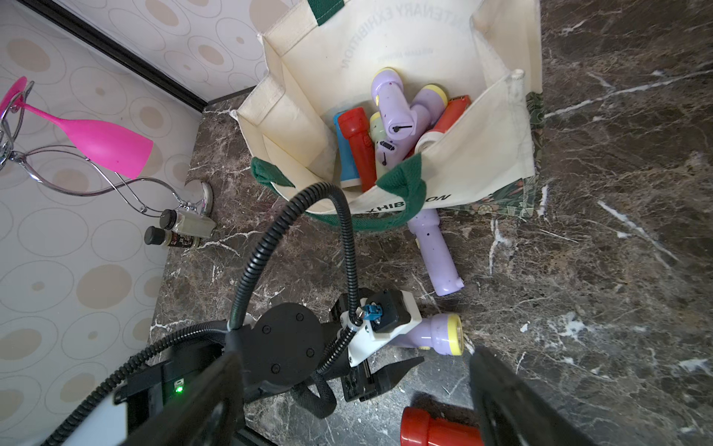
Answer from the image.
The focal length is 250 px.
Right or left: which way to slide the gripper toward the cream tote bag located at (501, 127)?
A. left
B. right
B. right

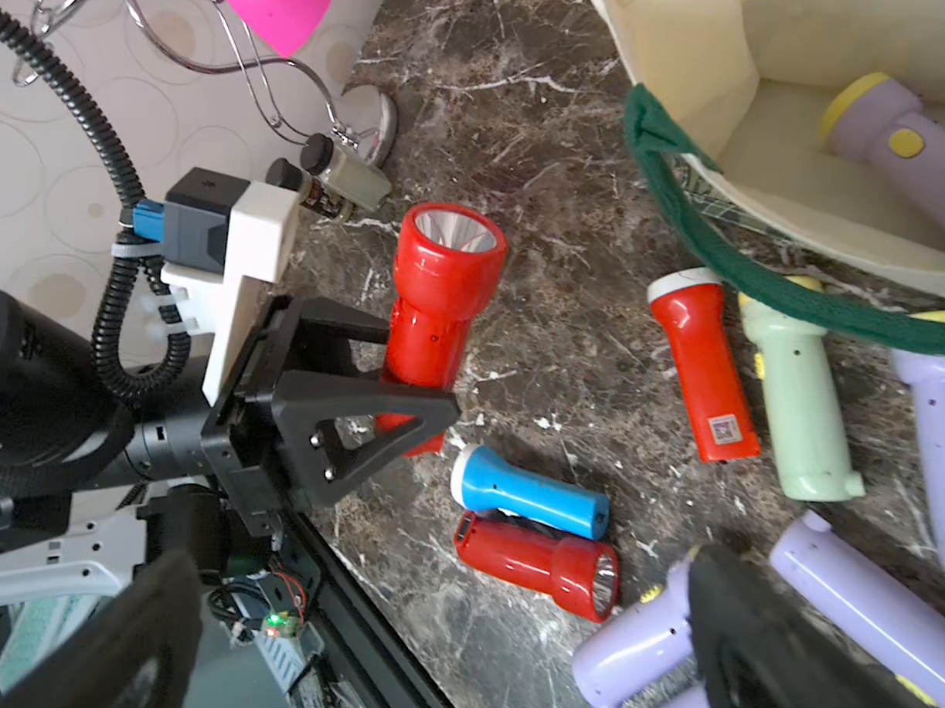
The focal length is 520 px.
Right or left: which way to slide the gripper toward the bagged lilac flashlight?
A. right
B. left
A. right

